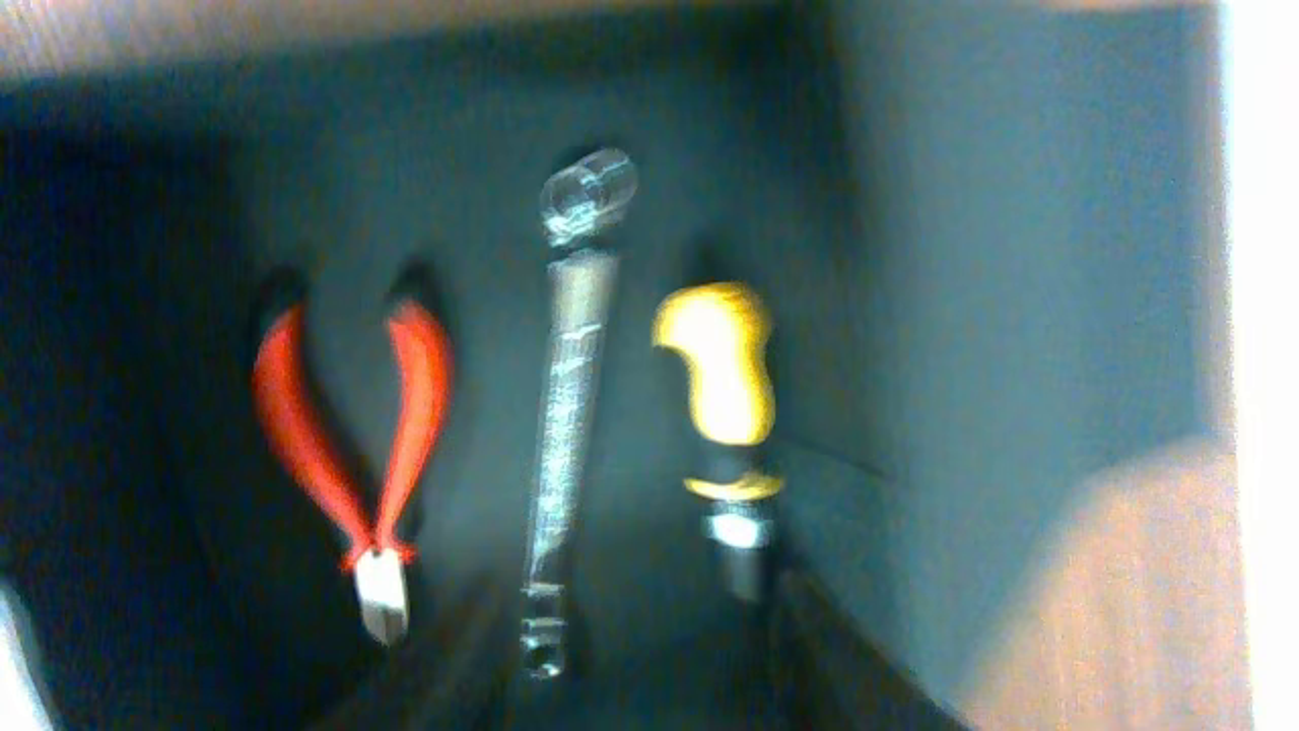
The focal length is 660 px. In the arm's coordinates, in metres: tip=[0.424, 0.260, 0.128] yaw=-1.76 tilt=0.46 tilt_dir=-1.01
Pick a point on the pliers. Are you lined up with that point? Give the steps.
Pliers: pixel (413, 423)
Spot straight below the gripper: (509, 425)
Gap right in the picture ≈ -0.029 m
Gap up in the picture ≈ 0.003 m
Picture right, in the arm's axes = (cos(yaw), sin(yaw)) = (cos(-1.76), sin(-1.76)) = (-0.188, -0.982)
Picture up, in the arm's axes = (-sin(yaw), cos(yaw)) = (0.982, -0.188)
Move = gap right * picture right + gap up * picture up = -0.029 * (-0.188, -0.982) + 0.003 * (0.982, -0.188) = (0.008, 0.028) m
New position = tip + move = (0.424, 0.260) + (0.008, 0.028) = (0.432, 0.288) m
Length of the move = sqrt(0.008^2 + 0.028^2) = 0.029 m
Lined up (within 0.02 m)? 0.029 >= 0.02, so no
